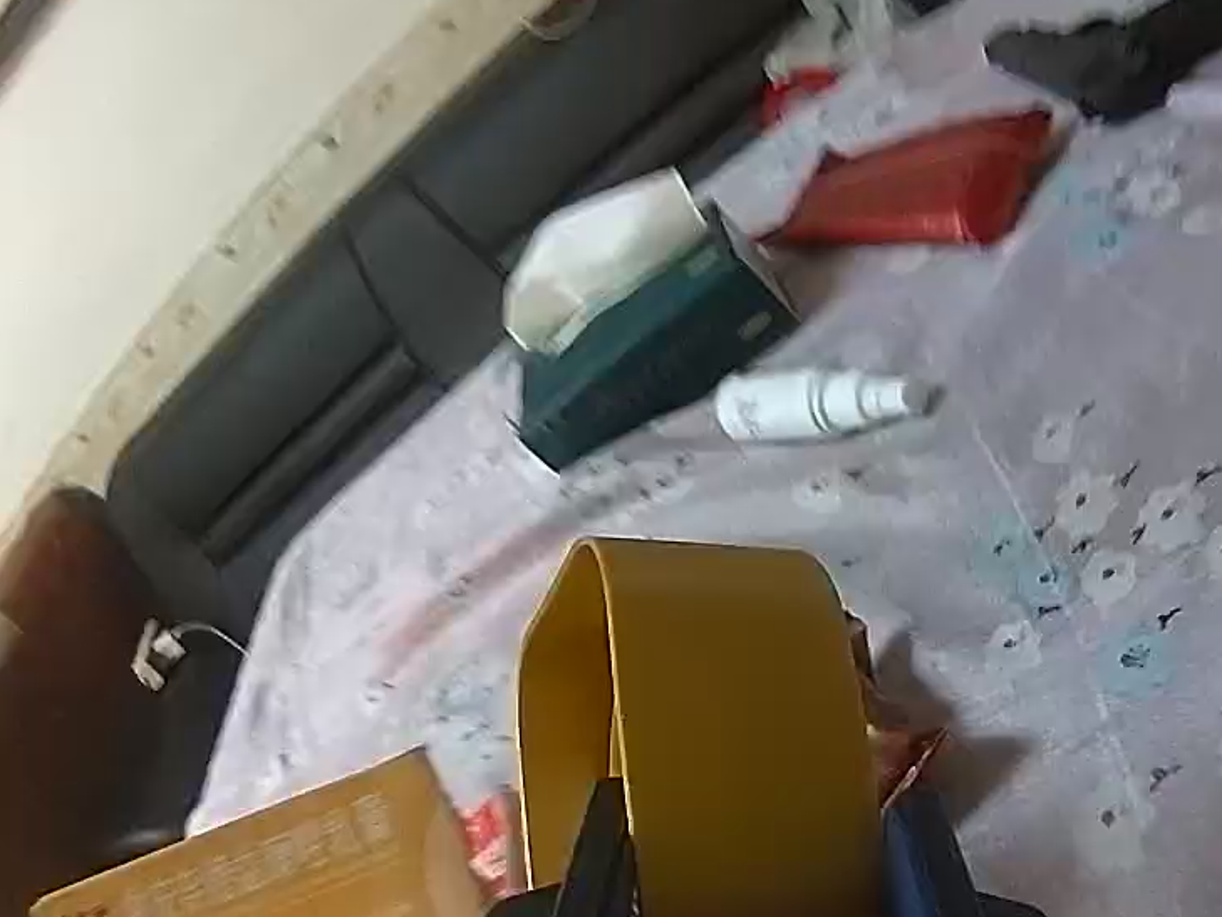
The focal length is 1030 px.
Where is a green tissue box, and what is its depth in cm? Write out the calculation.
Position in the image: (713, 305)
Edge pixels: (524, 446), (761, 259)
Apparent size = sqrt((761 - 524)**2 + (446 - 259)**2) = 302 px
Physical size ~ 15.1 cm
Depth = focal length * physical size / apparent size = 1030 * 15.1 / 302 = 51.5 cm
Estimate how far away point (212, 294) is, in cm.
175.1
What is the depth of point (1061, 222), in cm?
40.7
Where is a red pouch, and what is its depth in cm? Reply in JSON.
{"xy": [946, 185], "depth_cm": 45.3}
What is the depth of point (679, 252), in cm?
49.4
